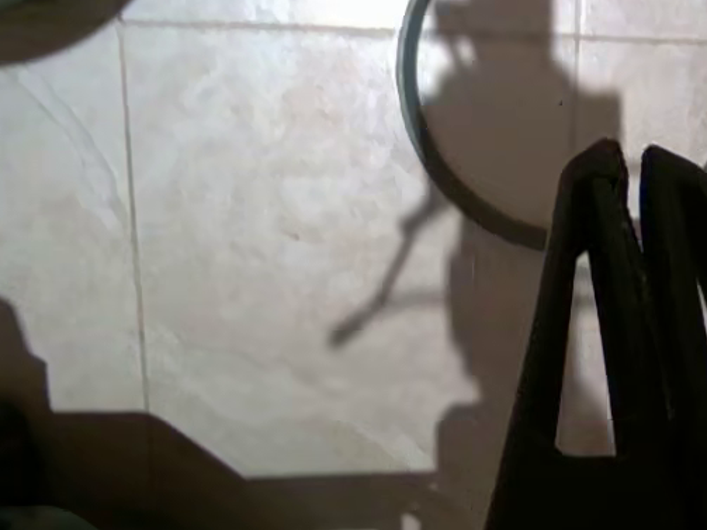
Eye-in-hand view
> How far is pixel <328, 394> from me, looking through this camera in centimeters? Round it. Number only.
69
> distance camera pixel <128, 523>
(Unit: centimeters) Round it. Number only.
71
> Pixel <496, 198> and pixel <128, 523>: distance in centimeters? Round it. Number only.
35
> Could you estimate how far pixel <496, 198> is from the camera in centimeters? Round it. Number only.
64
